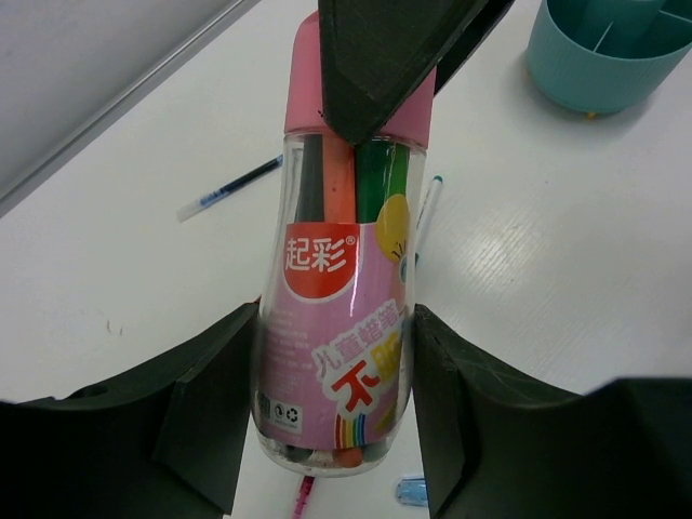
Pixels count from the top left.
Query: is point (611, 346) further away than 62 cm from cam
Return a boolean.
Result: False
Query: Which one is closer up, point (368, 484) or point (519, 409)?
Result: Point (519, 409)
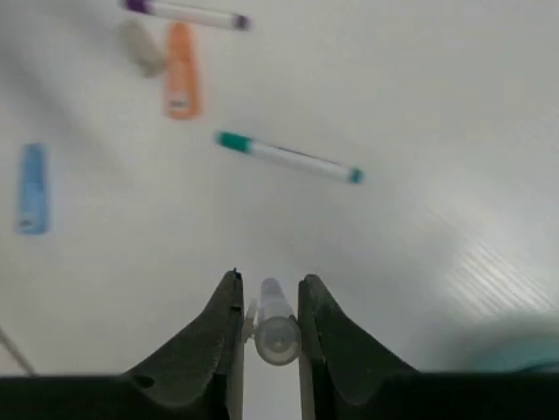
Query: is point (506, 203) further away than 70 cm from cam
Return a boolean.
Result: False
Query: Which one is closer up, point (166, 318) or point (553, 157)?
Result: Point (553, 157)
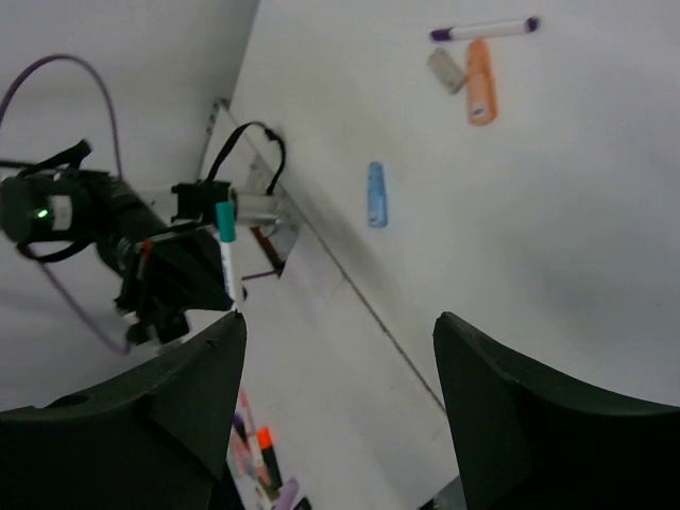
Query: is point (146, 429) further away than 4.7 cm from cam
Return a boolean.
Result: True
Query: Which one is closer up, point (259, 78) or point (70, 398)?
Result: Point (70, 398)
